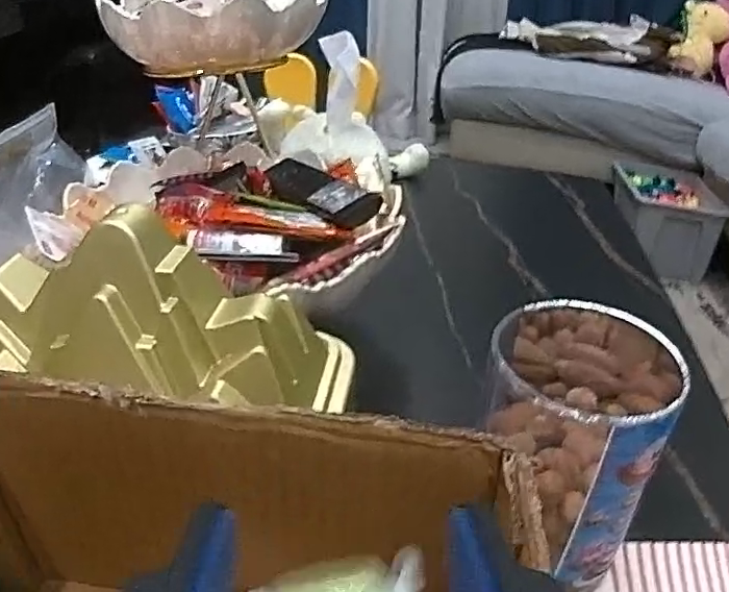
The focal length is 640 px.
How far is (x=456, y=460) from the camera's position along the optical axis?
0.707 feet

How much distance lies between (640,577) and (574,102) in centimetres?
155.4

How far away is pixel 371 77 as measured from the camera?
3.814 feet

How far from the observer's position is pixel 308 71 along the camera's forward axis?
1174 millimetres

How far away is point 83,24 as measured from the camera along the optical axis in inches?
69.09

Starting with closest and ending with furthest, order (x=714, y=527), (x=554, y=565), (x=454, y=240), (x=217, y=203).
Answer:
(x=554, y=565)
(x=714, y=527)
(x=217, y=203)
(x=454, y=240)

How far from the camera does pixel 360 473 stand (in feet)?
0.731

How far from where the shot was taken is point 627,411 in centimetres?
28.4

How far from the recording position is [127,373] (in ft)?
0.835

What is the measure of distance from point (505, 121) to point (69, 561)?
1.665 meters

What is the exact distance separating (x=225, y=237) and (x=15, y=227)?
203 millimetres

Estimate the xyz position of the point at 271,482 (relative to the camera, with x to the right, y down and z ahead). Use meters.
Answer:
(-0.035, 0.069, 0.231)

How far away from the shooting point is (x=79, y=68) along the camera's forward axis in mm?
1727

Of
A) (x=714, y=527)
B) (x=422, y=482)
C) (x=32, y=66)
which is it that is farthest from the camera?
(x=32, y=66)

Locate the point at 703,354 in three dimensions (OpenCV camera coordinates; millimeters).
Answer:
(734, 115, 1248)

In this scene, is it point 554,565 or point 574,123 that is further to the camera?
point 574,123

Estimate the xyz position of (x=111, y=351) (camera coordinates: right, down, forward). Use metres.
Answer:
(-0.106, 0.023, 0.256)

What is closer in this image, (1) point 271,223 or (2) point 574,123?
(1) point 271,223

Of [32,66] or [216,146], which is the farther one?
[32,66]

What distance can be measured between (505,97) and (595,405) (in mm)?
1552

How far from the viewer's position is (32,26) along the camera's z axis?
4.848 ft

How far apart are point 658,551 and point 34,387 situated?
1.163ft

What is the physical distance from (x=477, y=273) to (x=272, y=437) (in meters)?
0.462
